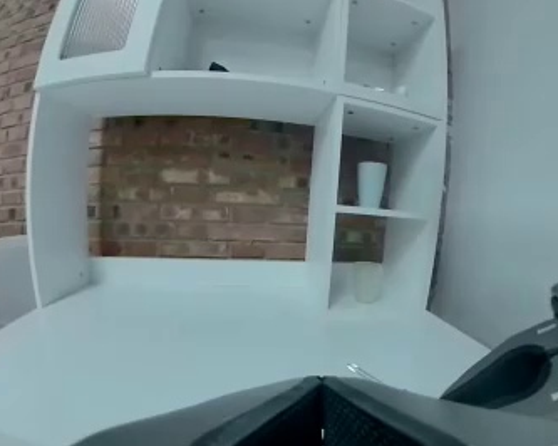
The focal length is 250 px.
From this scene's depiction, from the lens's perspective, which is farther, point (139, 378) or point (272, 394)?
point (139, 378)

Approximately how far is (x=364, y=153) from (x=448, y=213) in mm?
452

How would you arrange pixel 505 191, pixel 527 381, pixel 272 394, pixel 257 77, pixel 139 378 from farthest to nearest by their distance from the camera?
pixel 505 191 > pixel 257 77 > pixel 139 378 > pixel 527 381 > pixel 272 394

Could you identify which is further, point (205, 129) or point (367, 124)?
point (205, 129)

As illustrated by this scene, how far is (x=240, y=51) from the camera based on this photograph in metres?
0.743

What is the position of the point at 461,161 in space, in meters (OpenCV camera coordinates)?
(0.716, -0.270, 0.848)

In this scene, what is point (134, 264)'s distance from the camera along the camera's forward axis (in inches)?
29.36

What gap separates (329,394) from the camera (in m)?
0.086

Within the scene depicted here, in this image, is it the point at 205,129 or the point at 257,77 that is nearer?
the point at 257,77

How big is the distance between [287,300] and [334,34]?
679mm

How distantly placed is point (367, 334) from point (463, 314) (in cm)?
62.9

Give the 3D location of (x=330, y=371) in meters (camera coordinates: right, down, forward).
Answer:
(0.073, 0.225, 0.336)

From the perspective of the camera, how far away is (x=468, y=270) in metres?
0.774

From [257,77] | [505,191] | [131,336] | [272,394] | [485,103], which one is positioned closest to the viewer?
[272,394]

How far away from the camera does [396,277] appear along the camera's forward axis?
711 mm

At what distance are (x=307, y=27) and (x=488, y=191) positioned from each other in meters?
0.824

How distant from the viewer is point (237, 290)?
0.716 metres

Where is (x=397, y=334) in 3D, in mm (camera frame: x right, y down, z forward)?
(241, 229, 447)

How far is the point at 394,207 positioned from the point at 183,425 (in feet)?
2.669

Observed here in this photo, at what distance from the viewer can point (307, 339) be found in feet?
1.440

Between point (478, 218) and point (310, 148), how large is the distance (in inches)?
26.07

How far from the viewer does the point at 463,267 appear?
80.3 cm

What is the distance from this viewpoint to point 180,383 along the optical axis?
0.309 m
